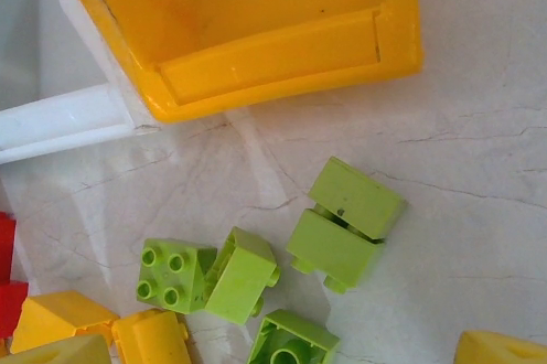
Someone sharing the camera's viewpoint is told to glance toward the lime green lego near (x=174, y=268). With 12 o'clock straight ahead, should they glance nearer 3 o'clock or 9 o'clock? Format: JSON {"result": "9 o'clock"}
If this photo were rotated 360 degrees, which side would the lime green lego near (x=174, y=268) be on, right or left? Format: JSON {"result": "left"}
